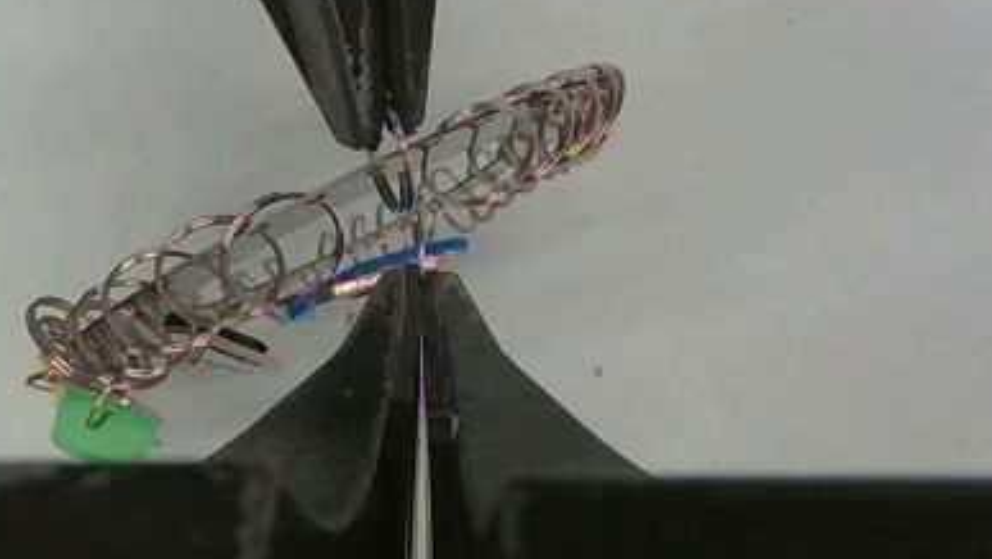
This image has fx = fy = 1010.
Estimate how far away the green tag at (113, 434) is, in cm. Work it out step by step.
Actual size: about 3.1 cm
Endpoints: (55, 418), (153, 445)
Size in pixels = sqrt((153 - 55)^2 + (445 - 418)^2) = 102 px
Distance from the camera = focal length * actual size / size in pixels = 1010 * 3.1 / 102 = 30.7 cm
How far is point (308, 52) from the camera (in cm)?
15.8
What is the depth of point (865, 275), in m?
0.43
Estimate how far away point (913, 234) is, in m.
0.44
